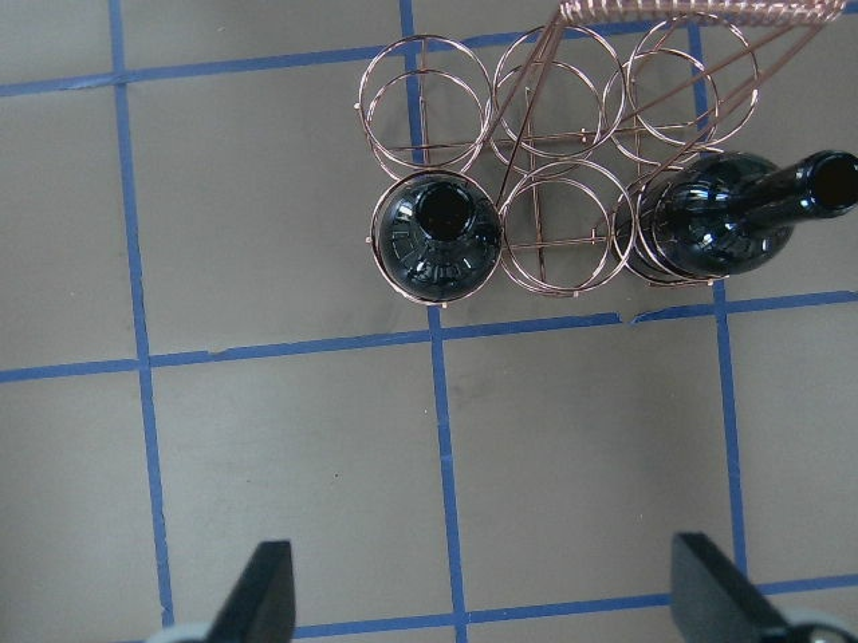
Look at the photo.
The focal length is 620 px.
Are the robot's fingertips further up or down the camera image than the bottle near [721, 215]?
down

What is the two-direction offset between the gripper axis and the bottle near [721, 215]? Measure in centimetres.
14.6 to the right, then 10.0 up

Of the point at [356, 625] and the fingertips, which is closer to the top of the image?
the fingertips

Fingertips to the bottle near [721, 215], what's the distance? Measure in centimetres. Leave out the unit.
25.9

